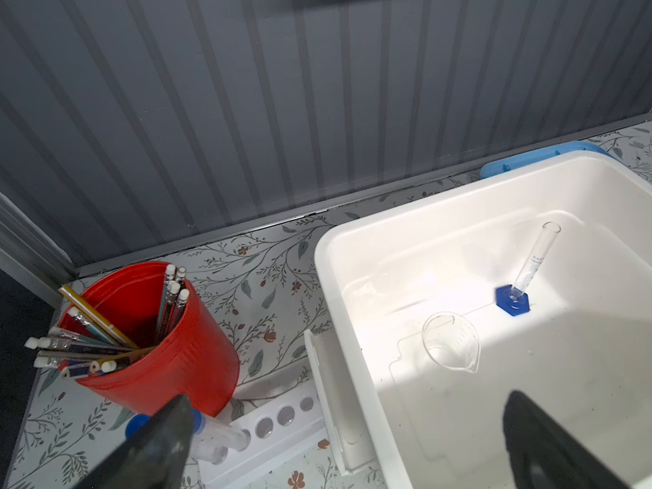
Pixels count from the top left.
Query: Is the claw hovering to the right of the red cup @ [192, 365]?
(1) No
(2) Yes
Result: 2
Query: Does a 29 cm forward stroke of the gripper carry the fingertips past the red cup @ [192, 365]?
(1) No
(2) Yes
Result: 2
